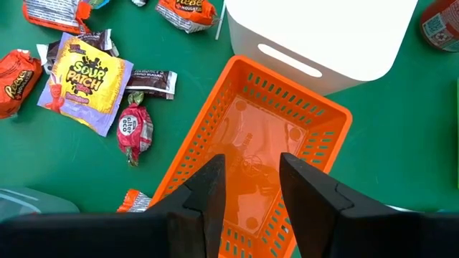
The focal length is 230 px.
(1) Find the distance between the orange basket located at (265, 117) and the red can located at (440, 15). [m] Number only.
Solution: 0.205
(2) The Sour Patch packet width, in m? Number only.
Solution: 0.079
